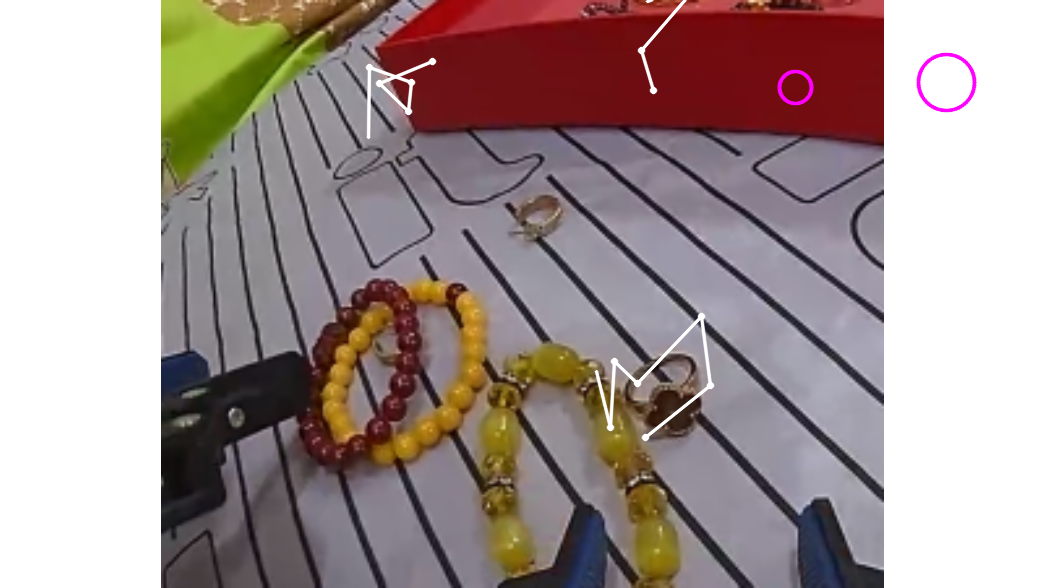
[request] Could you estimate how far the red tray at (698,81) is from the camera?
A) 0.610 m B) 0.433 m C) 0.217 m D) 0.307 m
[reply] C
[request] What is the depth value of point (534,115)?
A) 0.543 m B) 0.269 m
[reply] B
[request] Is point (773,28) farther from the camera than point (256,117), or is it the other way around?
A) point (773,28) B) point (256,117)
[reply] B
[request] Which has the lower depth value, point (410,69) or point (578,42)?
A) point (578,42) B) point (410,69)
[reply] A
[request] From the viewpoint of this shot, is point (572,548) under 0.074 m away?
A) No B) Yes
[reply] A
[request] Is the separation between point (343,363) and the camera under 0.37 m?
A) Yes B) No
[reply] A
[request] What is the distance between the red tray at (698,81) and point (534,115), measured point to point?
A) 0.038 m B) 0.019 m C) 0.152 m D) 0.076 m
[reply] D
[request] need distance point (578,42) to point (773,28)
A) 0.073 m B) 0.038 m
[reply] A
